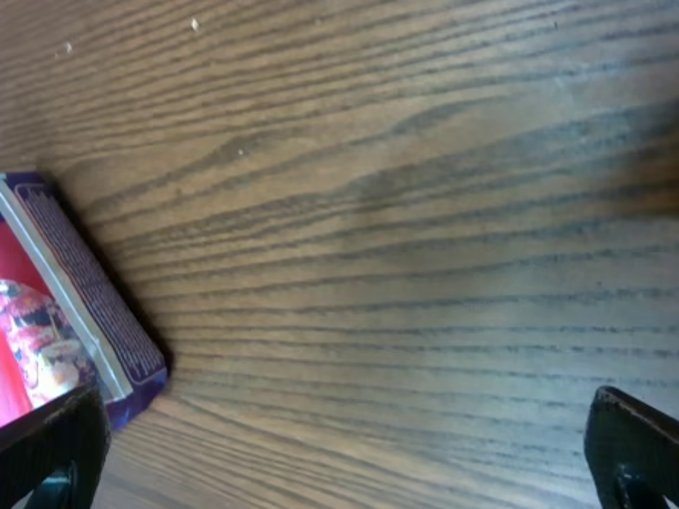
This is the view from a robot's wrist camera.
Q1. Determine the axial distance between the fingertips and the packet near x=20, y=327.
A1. 93 millimeters.

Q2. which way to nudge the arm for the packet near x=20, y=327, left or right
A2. Left.

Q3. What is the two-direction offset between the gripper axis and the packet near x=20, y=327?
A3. Left 132 millimeters, down 48 millimeters.

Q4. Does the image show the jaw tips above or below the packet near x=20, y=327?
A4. Below.

